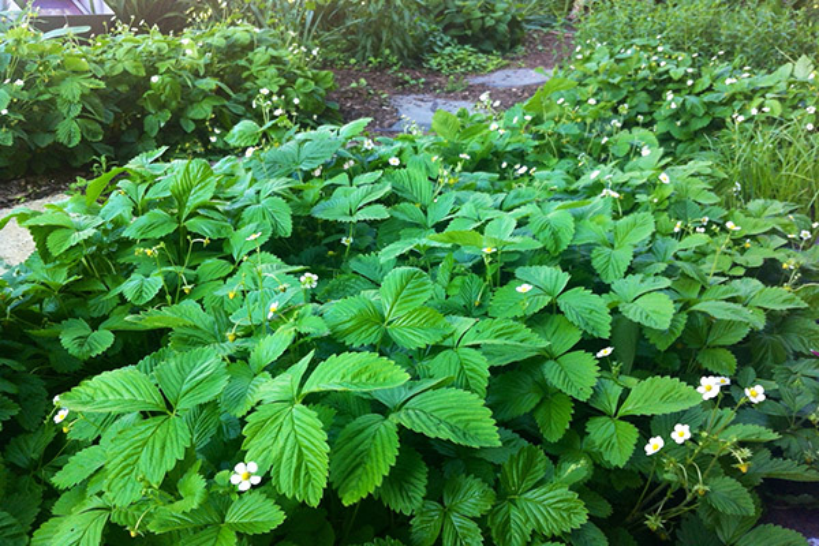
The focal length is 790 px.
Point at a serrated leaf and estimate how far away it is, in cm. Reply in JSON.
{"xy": [355, 373], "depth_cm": 44.4}
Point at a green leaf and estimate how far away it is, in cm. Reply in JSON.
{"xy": [115, 393], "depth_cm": 45.5}
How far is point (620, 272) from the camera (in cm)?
57.3
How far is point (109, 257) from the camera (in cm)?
61.3
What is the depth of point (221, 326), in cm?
51.7
